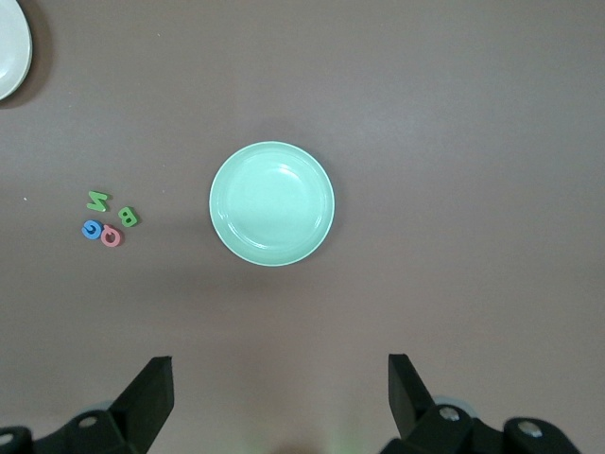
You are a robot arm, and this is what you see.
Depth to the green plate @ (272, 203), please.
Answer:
23.6 inches.
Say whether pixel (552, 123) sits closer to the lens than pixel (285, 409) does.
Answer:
Yes.
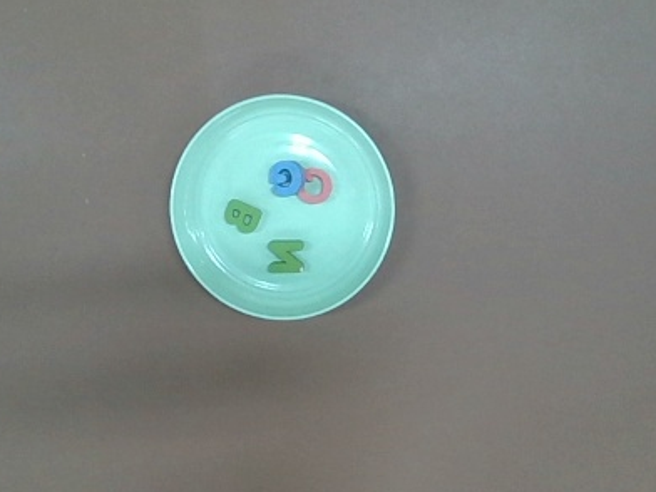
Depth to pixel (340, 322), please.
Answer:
24.1 inches.
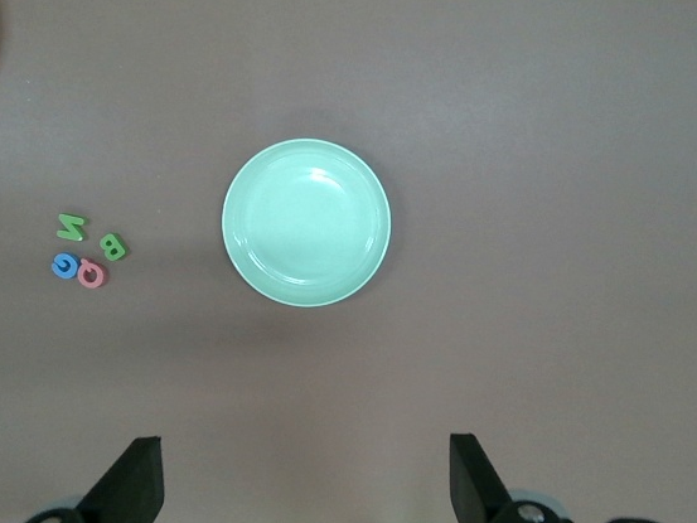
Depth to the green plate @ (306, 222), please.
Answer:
23.4 inches.
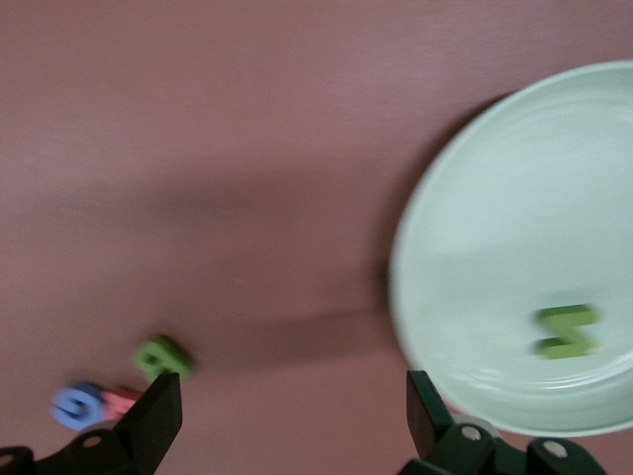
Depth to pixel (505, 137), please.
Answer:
7.7 inches.
